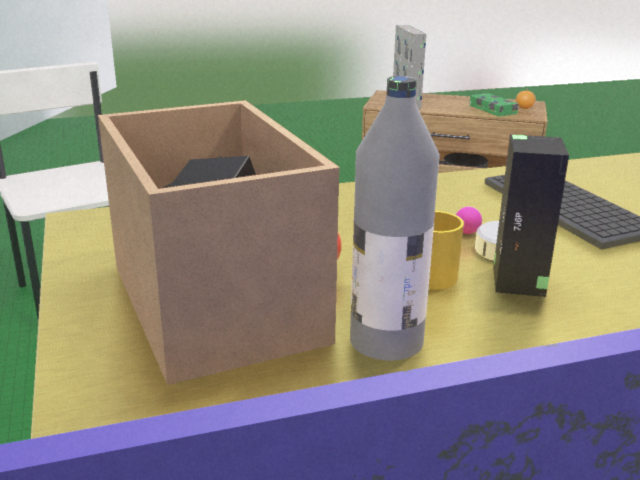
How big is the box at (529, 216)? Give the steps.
Real size ≈ 20.8 cm
Edges: (520, 294), (540, 136)
Size in pixels = √((540 - 520)² + (294 - 136)²) = 159 px
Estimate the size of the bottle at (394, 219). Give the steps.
Real size ≈ 31.6 cm
Edges: (387, 359), (402, 76)
Size in pixels = √((402 - 387)² + (359 - 76)²) = 283 px
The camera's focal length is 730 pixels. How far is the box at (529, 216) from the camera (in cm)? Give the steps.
Depth = focal length · real size / size in pixels = 730 · 20.8 / 159 = 95.5 cm
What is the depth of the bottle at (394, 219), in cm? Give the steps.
Depth = focal length · real size / size in pixels = 730 · 31.6 / 283 = 81.5 cm
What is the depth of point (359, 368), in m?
0.815
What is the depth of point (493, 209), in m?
1.238
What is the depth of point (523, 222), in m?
0.927
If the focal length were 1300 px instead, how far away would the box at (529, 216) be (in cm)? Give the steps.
Depth = focal length · real size / size in pixels = 1300 · 20.8 / 159 = 170.1 cm
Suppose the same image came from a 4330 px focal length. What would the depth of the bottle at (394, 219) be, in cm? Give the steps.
Depth = focal length · real size / size in pixels = 4330 · 31.6 / 283 = 483.5 cm
